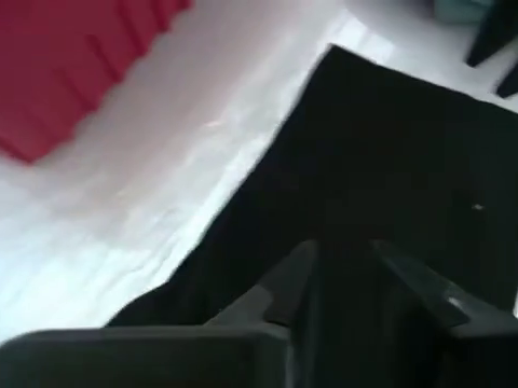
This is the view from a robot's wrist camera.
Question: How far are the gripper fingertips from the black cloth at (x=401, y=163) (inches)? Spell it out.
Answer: eight inches

